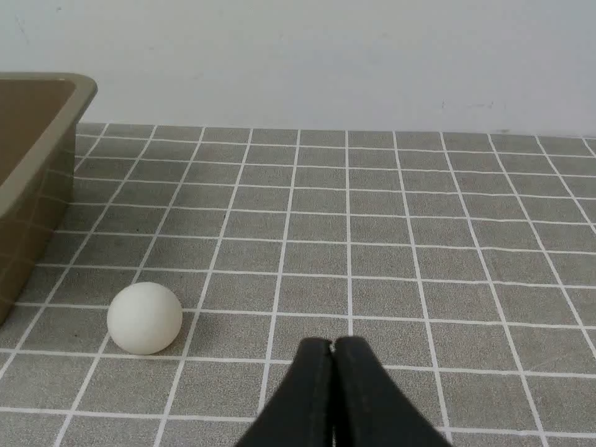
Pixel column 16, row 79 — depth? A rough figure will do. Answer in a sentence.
Measured from the camera, pixel column 16, row 79 is 17 in away.
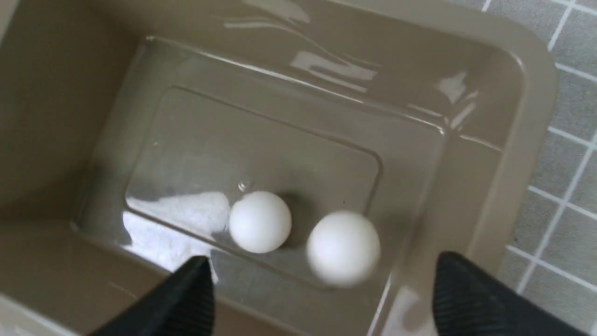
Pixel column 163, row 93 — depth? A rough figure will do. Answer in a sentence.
Measured from the camera, pixel column 163, row 93 is 13 in away.
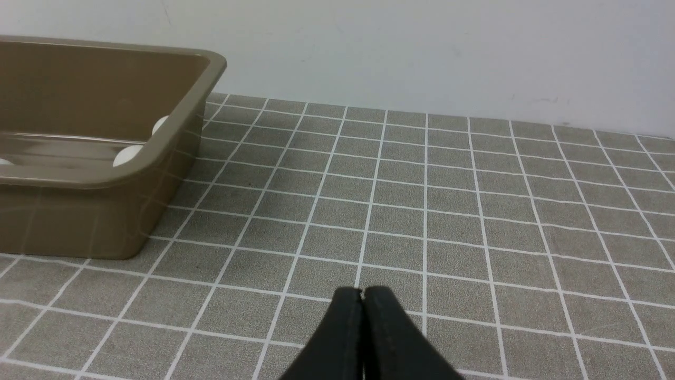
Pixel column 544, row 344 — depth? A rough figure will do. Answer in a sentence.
Measured from the camera, pixel column 544, row 344 is 12 in away.
